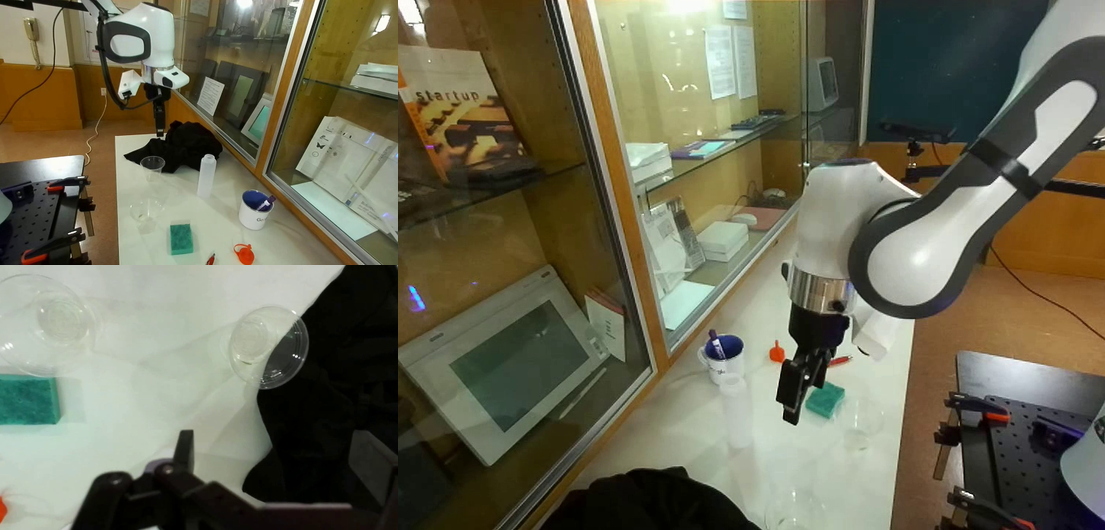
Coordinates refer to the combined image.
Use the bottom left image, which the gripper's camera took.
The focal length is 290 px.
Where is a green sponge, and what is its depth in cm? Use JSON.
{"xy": [18, 400], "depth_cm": 35.5}
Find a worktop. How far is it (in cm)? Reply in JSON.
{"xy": [119, 424], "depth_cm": 41.4}
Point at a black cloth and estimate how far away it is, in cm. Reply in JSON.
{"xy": [336, 403], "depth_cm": 40.3}
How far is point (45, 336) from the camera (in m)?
0.349
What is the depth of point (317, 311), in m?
0.400
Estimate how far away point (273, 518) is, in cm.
8.0
